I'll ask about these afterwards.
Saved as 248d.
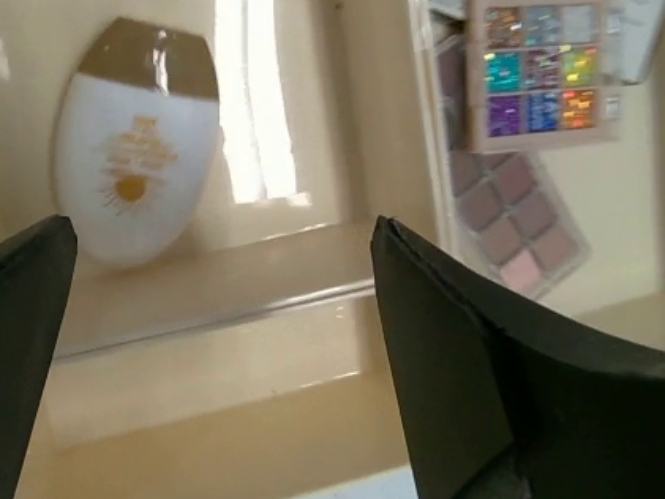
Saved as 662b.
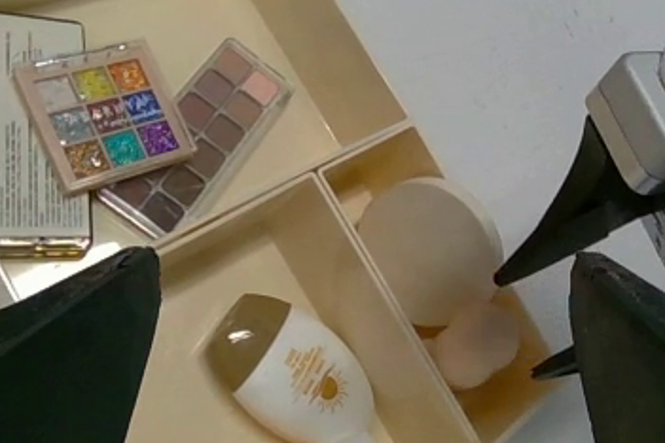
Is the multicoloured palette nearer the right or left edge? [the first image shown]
Right.
